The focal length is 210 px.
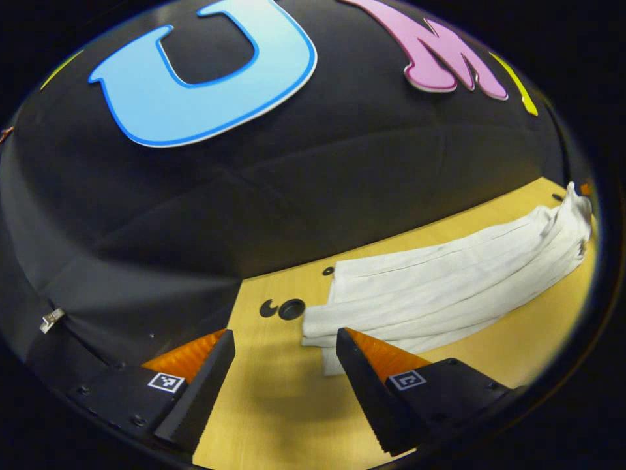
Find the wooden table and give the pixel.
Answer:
[272,405]

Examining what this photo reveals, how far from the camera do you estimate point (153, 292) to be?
1.198ft

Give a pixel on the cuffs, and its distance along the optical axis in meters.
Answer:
(320, 327), 0.295 meters

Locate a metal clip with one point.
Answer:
[51,320]

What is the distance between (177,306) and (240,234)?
0.29 metres

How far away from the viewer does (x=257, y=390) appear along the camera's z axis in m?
0.23

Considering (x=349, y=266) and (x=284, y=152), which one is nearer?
(x=284, y=152)

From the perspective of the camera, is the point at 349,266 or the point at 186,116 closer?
the point at 186,116

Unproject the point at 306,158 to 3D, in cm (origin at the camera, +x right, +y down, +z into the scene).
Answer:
(-0.6, -12.0, 27.3)

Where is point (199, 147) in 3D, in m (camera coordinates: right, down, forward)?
(-0.147, -0.135, 0.225)

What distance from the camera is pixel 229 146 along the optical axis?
0.24 m

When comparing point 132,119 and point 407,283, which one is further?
point 407,283

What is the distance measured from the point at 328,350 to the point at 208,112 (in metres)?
0.41

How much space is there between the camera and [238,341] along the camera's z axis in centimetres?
33.2

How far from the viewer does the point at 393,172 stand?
309mm

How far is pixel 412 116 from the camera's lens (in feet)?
0.78

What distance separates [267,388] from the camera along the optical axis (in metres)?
0.23

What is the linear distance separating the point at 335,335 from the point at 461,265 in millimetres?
261

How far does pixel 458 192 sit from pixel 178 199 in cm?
53.3

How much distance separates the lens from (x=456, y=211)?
419 mm
